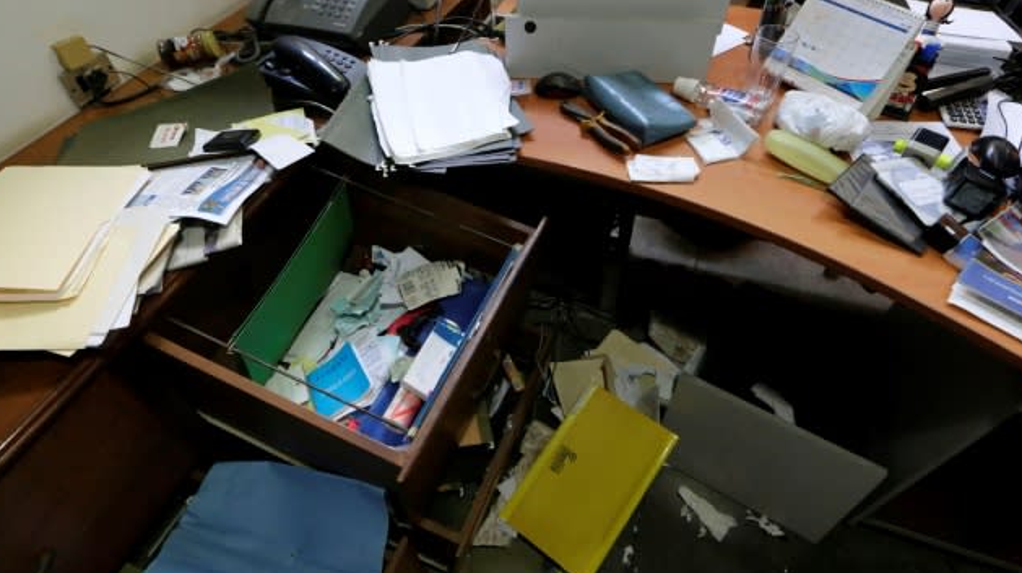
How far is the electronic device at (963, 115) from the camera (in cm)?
107.6
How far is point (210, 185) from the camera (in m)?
0.840
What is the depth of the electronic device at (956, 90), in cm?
109.6
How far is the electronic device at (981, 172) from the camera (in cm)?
84.5
